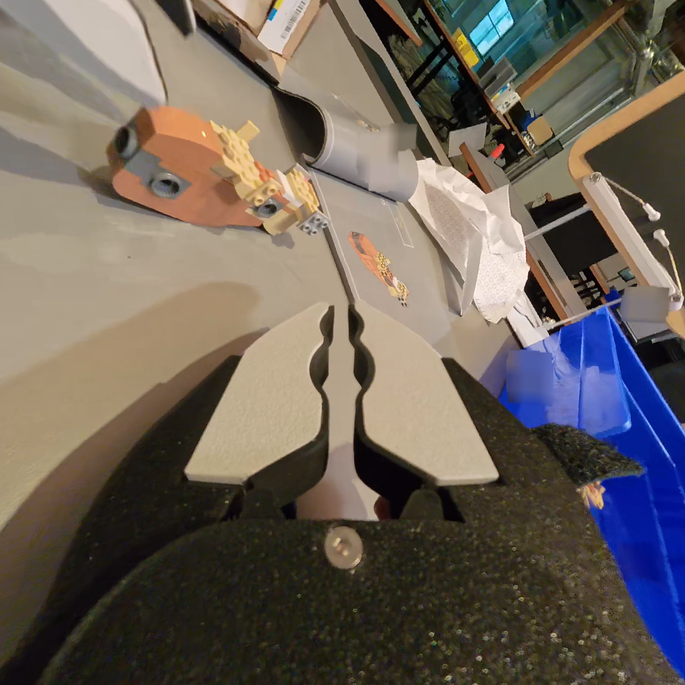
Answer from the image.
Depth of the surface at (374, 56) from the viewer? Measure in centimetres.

roughly 54.3 centimetres

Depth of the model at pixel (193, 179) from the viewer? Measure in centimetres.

roughly 13.4 centimetres

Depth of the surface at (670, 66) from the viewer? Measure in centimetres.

roughly 456.7 centimetres

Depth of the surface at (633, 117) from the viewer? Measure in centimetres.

roughly 42.2 centimetres

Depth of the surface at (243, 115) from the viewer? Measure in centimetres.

roughly 22.5 centimetres

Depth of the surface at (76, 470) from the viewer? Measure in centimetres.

roughly 9.9 centimetres

